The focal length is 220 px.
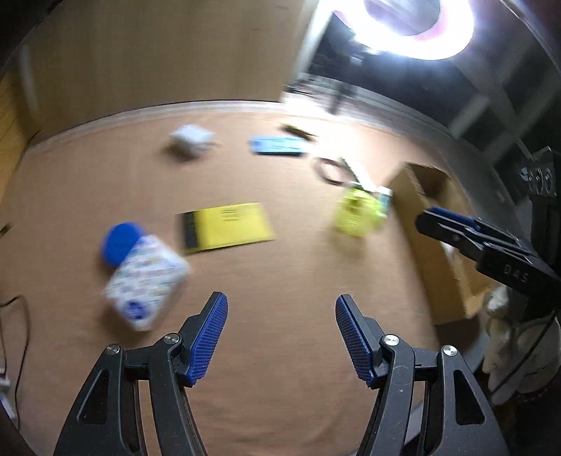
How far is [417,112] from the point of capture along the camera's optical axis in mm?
617

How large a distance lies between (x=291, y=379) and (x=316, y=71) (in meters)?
0.60

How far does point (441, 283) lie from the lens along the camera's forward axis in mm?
245

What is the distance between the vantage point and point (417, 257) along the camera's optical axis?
0.952ft

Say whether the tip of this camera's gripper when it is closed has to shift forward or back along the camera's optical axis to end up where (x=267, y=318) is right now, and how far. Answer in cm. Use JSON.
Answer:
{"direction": "forward", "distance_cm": 8.3}

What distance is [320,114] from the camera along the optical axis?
0.41 m

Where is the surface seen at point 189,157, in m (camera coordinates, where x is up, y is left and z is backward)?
(0.118, 0.133, -0.274)

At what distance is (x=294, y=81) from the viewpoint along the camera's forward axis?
436 millimetres

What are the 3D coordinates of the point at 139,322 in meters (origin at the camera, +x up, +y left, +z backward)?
(-0.072, 0.124, -0.149)

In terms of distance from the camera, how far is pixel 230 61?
0.29 metres

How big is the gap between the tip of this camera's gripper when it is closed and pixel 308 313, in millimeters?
109

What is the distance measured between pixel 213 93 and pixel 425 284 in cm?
50.8

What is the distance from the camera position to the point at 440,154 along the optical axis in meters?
0.54

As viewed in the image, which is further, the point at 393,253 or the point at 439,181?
the point at 439,181

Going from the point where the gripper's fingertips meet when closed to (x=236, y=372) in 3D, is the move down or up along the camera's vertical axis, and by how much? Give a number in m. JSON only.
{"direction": "down", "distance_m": 0.096}

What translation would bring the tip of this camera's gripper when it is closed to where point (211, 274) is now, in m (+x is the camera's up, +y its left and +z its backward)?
(-0.002, 0.074, -0.087)

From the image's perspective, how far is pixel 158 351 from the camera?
0.06m

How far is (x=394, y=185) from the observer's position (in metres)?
0.32

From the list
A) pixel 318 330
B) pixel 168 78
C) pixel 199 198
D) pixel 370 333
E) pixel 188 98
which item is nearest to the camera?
pixel 370 333

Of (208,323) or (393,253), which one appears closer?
(208,323)

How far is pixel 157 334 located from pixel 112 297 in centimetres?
5.9

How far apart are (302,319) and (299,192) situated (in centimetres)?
16.8

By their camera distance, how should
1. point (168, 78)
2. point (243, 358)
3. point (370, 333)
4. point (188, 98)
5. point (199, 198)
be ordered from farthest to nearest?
point (188, 98)
point (168, 78)
point (199, 198)
point (243, 358)
point (370, 333)

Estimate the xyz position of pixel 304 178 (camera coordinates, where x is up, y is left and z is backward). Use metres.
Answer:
(0.091, -0.033, -0.308)

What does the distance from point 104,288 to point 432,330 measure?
44.6cm

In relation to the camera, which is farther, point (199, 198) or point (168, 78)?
point (168, 78)

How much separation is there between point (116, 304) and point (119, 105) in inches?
15.57
